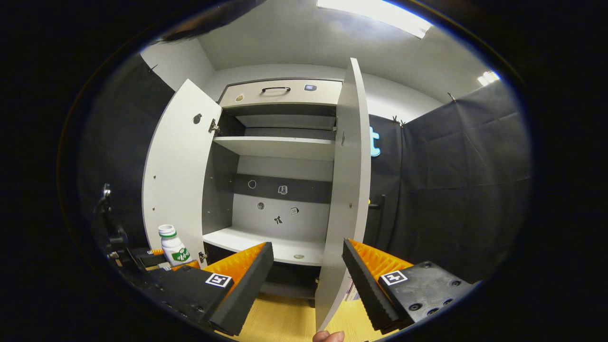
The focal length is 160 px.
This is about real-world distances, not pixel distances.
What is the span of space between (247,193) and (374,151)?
95.7 centimetres

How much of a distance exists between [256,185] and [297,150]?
1.046 feet

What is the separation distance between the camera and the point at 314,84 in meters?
0.52

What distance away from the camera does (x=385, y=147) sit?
1104mm

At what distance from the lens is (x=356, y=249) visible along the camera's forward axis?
115mm

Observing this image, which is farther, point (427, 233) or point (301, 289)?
point (427, 233)

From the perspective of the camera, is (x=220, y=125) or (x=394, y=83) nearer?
(x=220, y=125)

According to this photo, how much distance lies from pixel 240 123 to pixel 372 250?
820 millimetres

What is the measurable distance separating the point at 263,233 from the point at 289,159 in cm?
45.4

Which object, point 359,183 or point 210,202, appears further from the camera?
point 210,202

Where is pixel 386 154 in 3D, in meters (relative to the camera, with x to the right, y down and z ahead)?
(0.660, -0.190, 1.093)

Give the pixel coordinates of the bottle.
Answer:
(172, 249)

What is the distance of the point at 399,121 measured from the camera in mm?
1169

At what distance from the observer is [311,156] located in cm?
70.2

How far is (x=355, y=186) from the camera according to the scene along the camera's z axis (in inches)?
8.48

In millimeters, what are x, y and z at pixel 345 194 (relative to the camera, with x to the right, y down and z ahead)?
(75, 40, 273)

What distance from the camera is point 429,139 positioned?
0.80 meters

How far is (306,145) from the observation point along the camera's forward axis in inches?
20.47
